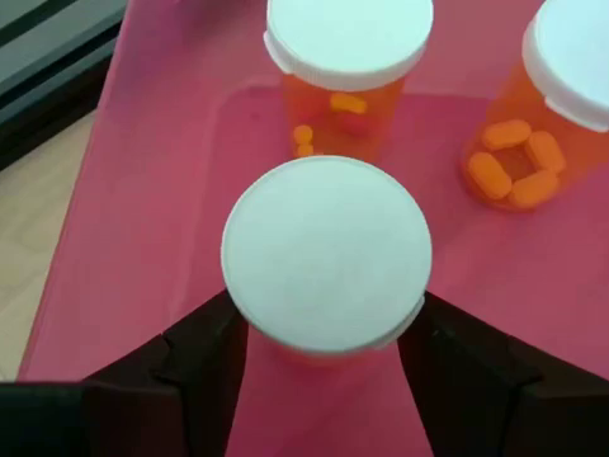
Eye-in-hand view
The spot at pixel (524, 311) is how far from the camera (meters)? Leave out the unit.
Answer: 0.143
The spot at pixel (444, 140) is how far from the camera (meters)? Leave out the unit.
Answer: 0.167
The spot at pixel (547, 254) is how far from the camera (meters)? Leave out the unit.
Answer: 0.150
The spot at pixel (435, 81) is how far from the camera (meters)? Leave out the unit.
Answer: 0.178
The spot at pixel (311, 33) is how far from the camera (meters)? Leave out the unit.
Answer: 0.108
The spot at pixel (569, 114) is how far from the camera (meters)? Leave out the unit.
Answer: 0.106
